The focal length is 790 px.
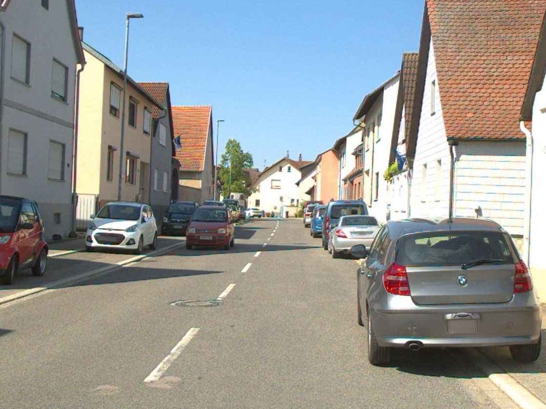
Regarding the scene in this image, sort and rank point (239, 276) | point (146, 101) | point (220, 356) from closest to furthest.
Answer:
point (220, 356)
point (239, 276)
point (146, 101)

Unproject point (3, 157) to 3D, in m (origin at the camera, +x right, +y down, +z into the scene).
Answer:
(-7.86, -1.31, 23.49)

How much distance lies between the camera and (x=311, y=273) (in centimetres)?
1908

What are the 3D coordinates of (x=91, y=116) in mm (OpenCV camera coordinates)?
(-8049, -3727, 35563)

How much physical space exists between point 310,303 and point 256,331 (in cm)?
272

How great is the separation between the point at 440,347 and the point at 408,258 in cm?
131

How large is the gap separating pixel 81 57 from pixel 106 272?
1448 cm

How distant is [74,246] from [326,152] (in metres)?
54.9

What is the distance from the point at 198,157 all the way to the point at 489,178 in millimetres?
59338

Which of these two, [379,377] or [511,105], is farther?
[511,105]

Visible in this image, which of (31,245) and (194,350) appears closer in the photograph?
(194,350)

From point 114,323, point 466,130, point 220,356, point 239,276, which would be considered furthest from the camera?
point 466,130

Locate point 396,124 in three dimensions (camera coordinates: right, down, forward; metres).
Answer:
(5.33, -3.29, 34.02)

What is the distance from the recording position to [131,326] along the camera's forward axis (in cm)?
1044

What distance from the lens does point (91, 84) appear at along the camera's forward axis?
117 feet

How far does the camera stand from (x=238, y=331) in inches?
397

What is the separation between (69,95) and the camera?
30.2 meters

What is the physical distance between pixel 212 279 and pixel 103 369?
9447mm

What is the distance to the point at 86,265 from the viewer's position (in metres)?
19.6

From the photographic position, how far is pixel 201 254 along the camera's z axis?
2527cm

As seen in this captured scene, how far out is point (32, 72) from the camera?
84.7 ft

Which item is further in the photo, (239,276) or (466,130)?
(466,130)

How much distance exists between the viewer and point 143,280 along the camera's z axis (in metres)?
16.8
